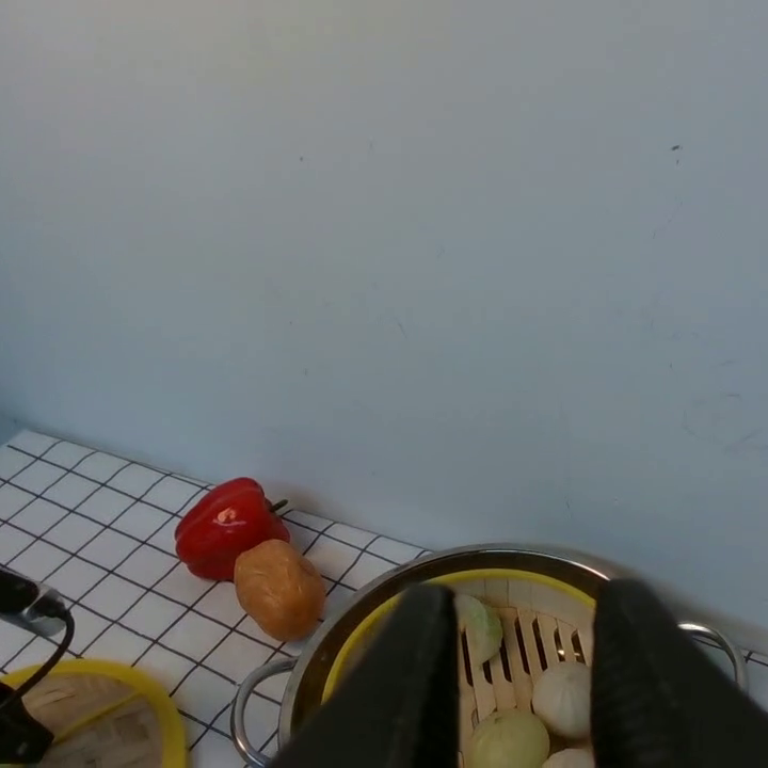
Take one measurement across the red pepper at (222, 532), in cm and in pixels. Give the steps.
Physical size: about 8.5 cm
Opposite edges: (182, 560), (268, 503)
Size in pixels = sqrt((268 - 182)^2 + (560 - 503)^2) = 103 px
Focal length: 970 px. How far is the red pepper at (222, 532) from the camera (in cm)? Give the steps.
Depth = focal length * physical size / size in pixels = 970 * 8.5 / 103 = 80.0 cm
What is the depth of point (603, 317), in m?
0.633
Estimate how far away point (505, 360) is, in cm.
69.4
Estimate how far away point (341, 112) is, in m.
0.632
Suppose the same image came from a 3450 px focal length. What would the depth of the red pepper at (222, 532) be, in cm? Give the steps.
Depth = focal length * physical size / size in pixels = 3450 * 8.5 / 103 = 284.7 cm
